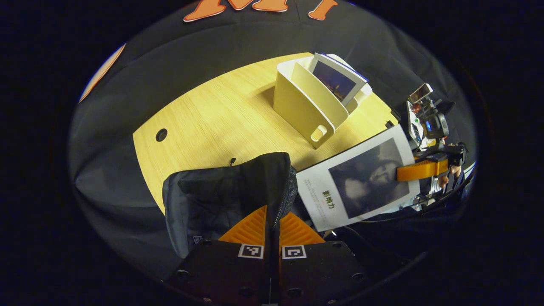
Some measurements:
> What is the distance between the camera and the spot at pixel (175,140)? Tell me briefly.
378 mm.
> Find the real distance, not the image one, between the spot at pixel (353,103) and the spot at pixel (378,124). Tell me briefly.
330 mm
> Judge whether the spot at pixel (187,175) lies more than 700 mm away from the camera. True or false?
false
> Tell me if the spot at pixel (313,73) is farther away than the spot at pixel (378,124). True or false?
false
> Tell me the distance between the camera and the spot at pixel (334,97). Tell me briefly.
Roughly 298 mm from the viewpoint.
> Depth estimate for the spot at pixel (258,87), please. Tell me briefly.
It's about 476 mm away.
